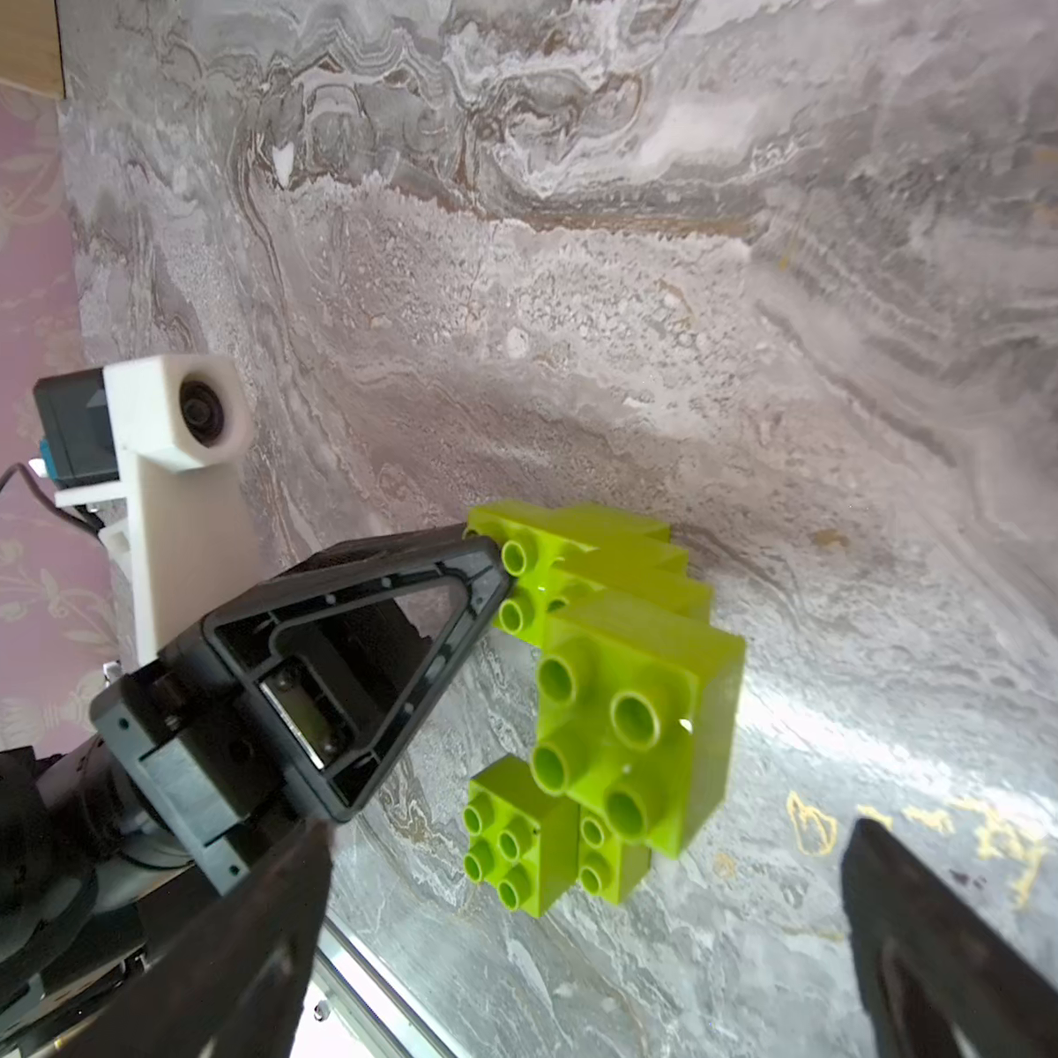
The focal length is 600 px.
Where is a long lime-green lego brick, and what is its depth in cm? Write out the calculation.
Location: (519, 824)
Endpoints: (469, 797), (572, 883)
Size in the image = sqrt((572 - 469)^2 + (883 - 797)^2) = 134 px
Physical size: about 4.1 cm
Depth = focal length * physical size / size in the image = 600 * 4.1 / 134 = 18.4 cm
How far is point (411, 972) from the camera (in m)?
0.313
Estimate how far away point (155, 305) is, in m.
0.414
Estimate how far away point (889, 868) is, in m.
0.087
